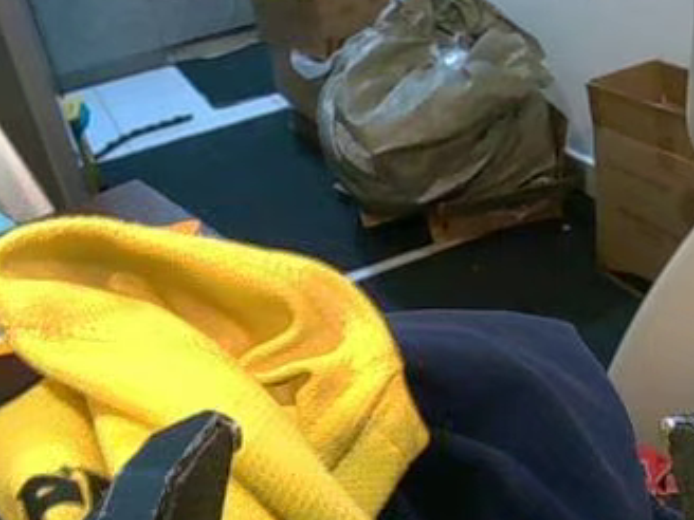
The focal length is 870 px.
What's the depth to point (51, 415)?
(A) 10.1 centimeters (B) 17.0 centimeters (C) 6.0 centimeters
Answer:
(B) 17.0 centimeters
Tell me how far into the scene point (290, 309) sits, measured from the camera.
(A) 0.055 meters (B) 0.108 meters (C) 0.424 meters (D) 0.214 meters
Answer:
(D) 0.214 meters
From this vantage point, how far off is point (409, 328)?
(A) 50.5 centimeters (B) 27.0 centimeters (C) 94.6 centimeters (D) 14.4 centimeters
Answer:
(B) 27.0 centimeters
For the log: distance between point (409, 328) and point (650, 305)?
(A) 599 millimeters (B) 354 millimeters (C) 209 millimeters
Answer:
(B) 354 millimeters
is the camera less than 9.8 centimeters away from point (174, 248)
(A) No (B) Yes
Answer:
(A) No
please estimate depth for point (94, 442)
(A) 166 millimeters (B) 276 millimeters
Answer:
(A) 166 millimeters
